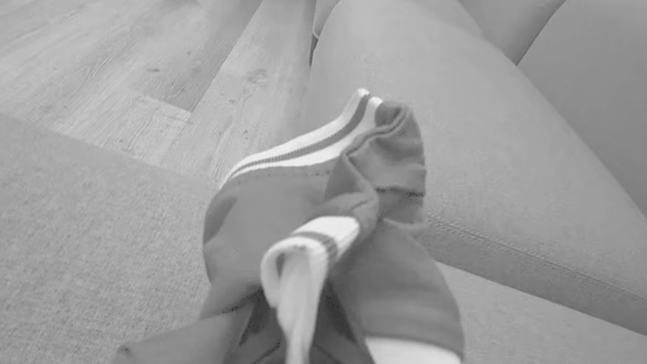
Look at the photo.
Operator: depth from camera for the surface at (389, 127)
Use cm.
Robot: 11.7cm
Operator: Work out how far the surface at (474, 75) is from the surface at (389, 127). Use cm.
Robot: 85.6cm
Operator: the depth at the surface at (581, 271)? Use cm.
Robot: 51.3cm
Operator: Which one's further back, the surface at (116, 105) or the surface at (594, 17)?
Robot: the surface at (594, 17)
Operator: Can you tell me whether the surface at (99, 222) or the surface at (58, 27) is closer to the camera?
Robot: the surface at (99, 222)
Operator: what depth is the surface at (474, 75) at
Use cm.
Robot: 90.2cm
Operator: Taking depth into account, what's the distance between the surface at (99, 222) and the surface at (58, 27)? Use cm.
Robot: 119.5cm
